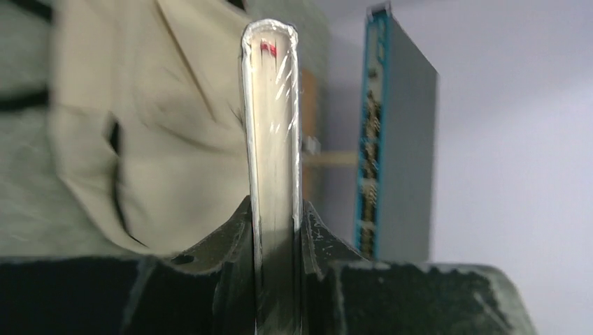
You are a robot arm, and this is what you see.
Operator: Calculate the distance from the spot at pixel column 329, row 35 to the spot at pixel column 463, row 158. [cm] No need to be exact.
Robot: Around 57 centimetres, point to point.
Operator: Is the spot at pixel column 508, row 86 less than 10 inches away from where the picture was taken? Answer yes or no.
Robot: No
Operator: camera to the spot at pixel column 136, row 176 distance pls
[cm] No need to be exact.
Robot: Its depth is about 34 centimetres.
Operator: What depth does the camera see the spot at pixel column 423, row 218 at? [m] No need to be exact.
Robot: Maybe 0.65 metres.
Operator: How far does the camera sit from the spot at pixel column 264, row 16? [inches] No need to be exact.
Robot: Depth: 27 inches.
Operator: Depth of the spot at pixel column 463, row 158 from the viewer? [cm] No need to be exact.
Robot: Maybe 79 centimetres.
